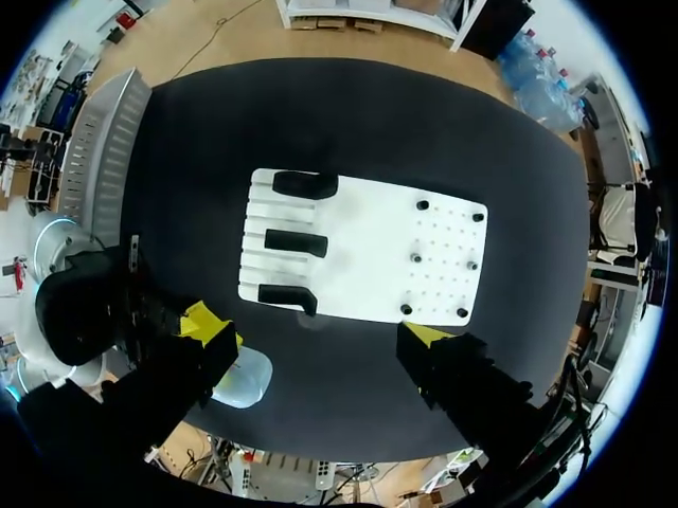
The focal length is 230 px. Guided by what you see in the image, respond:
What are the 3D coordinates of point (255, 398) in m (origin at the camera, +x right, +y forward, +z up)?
(-0.038, 0.099, -0.084)

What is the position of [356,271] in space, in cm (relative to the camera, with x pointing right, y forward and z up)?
(3.4, 24.3, -2.7)

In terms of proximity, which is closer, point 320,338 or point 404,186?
point 404,186

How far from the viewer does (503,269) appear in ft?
0.777

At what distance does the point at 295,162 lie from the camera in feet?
0.813

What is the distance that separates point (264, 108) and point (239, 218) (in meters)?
0.150

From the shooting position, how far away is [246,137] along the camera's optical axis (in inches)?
9.81

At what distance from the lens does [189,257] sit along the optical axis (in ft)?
0.857

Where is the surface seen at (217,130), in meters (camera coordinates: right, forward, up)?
(-0.147, 0.251, 0.159)

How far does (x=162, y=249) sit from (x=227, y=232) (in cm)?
11.8

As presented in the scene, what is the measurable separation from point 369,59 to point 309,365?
0.435m

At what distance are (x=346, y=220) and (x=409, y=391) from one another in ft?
0.830

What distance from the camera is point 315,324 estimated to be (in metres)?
0.257

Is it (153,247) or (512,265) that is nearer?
(512,265)

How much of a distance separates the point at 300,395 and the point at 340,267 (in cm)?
19.5

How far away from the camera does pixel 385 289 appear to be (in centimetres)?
24.3

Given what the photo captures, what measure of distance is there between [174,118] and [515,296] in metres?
0.594

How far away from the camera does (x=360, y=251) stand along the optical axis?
242 millimetres

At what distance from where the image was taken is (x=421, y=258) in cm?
22.8

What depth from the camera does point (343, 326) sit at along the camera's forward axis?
0.254 meters
